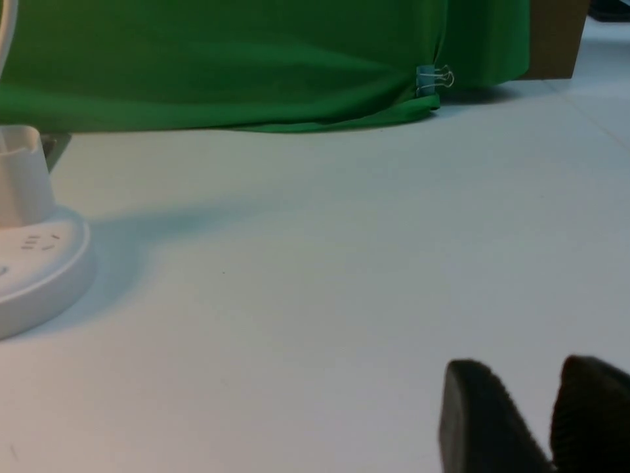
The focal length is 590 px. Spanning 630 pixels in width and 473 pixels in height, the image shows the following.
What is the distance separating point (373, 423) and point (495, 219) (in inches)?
9.56

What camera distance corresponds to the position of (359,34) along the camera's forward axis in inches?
25.24

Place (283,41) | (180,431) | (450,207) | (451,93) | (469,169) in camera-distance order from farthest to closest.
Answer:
(451,93), (283,41), (469,169), (450,207), (180,431)

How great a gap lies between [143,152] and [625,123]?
0.52 m

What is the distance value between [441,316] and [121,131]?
41.7 cm

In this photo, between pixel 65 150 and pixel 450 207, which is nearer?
pixel 450 207

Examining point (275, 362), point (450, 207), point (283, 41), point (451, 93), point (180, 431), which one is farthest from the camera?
point (451, 93)

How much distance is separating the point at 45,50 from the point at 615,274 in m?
0.56

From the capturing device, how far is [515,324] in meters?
0.38

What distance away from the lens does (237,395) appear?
32.8cm

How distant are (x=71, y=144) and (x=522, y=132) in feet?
1.55

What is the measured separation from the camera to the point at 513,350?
1.185 feet

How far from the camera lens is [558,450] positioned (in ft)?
0.36

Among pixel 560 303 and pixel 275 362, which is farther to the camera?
pixel 560 303

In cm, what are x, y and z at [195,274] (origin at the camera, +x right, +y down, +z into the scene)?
(-8.5, 2.7, 42.4)

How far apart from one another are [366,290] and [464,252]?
91 millimetres

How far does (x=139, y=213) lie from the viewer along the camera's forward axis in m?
0.49

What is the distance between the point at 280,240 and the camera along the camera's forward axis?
462 mm

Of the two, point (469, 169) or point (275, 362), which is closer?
point (275, 362)

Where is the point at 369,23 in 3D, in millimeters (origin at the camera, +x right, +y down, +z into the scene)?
(57, -224, 636)

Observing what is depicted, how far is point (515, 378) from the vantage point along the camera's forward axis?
1.121ft

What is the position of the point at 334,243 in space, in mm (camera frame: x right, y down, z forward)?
(15, 5, 459)

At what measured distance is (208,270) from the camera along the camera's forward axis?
0.43 metres
